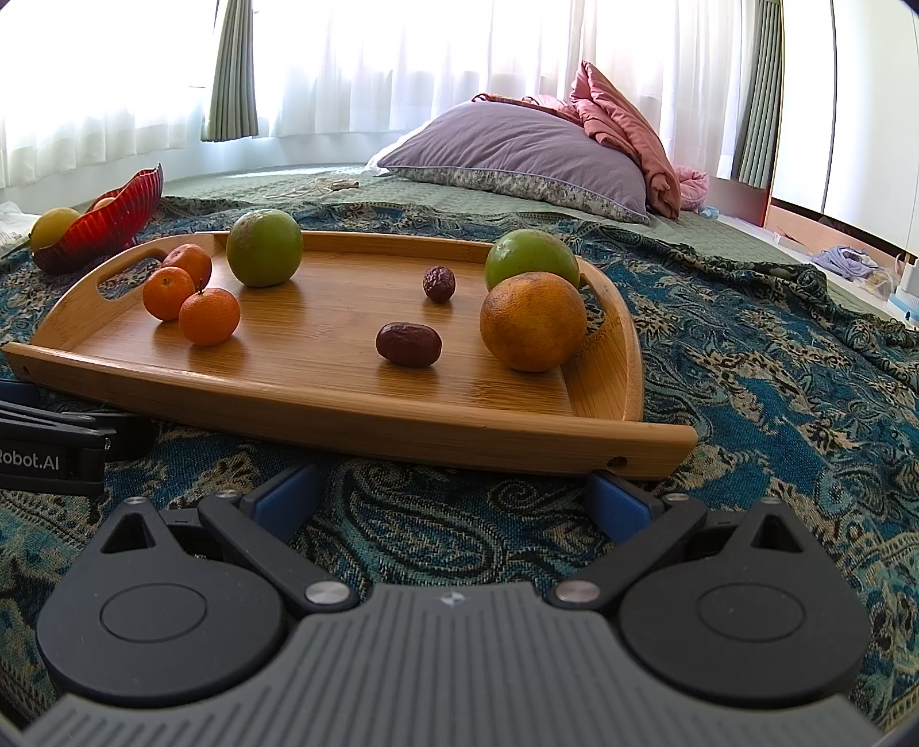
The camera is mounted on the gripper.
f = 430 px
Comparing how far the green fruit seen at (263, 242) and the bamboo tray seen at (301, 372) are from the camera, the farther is the green fruit.
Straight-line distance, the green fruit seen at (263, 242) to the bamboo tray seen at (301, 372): 12 cm.
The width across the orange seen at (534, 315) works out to 5 cm.
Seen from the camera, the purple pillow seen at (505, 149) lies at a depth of 90 cm.
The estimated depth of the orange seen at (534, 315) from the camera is 18 cm.
